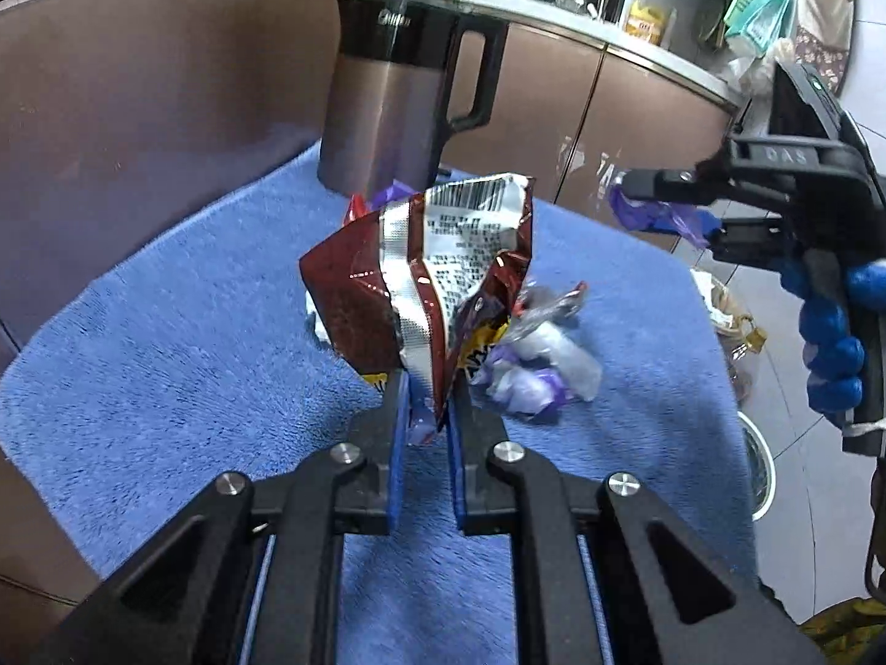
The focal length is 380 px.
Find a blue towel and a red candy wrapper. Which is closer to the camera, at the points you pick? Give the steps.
Blue towel: pixel (185, 370), depth ~ 21.4 cm
Red candy wrapper: pixel (417, 284), depth ~ 11.5 cm
Compare the depths: 11.5 < 21.4
Answer: red candy wrapper
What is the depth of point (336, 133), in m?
0.407
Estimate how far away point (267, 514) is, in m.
0.061
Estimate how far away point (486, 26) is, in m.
0.361
